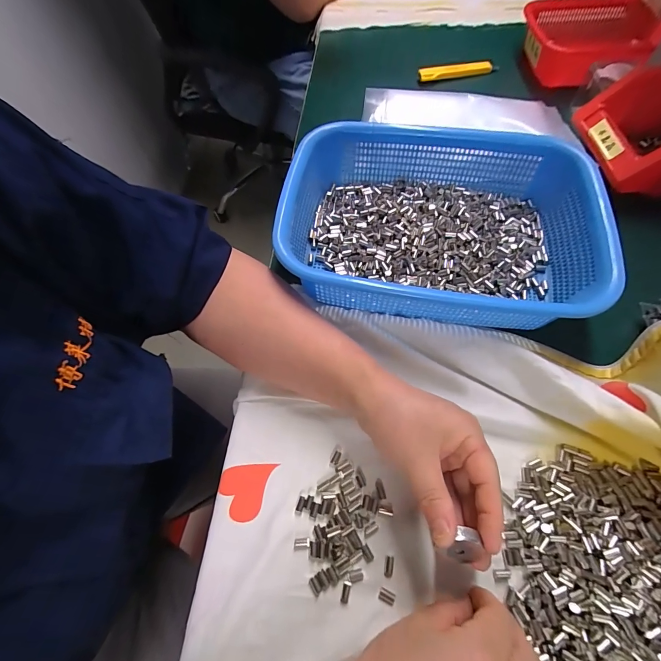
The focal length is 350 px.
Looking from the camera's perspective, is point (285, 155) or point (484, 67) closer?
point (484, 67)

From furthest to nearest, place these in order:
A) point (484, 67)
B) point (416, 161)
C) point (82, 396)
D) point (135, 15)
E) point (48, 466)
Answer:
point (135, 15) → point (484, 67) → point (416, 161) → point (82, 396) → point (48, 466)

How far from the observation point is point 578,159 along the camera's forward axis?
0.330m

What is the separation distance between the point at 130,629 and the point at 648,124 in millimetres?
831

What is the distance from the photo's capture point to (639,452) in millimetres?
277

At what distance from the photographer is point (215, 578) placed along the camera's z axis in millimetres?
253

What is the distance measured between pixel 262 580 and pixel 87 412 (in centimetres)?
16.9

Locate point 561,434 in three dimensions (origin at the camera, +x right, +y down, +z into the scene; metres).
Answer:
(0.190, 0.085, 0.285)

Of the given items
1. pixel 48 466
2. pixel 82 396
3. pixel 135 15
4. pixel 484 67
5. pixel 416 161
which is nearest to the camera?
pixel 48 466

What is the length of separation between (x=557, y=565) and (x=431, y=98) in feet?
1.777

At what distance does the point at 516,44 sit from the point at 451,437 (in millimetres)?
706

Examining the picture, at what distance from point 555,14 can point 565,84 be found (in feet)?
0.423

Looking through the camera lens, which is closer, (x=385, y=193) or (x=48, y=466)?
(x=48, y=466)

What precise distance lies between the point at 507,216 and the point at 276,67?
81.7 centimetres

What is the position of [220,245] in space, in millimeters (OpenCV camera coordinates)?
(-94, -73, 297)

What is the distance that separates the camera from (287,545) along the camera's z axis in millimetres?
261

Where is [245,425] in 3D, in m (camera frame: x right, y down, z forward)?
(-0.075, 0.084, 0.306)

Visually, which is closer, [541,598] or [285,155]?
[541,598]

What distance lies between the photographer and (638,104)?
39.6 centimetres

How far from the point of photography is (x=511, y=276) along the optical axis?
0.348 m

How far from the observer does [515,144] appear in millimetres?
348

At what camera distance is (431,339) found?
12.05 inches

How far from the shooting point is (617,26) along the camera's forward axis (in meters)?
0.528
